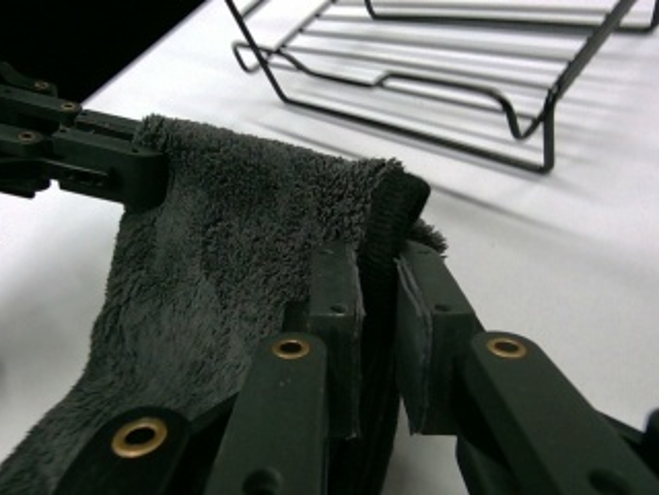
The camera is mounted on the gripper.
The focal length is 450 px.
[INFO] measured depth of point (176, 219): 17.3 cm
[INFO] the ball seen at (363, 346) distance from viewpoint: not in this picture
[INFO] the towel seen at (227, 248) depth estimate: 15.9 cm
